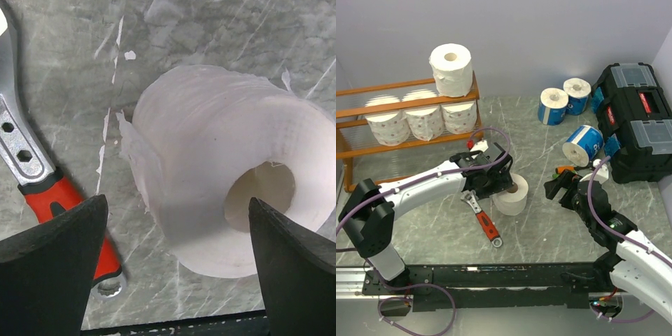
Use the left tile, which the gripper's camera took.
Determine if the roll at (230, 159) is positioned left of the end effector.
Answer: No
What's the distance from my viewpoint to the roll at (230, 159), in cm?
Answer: 13.6
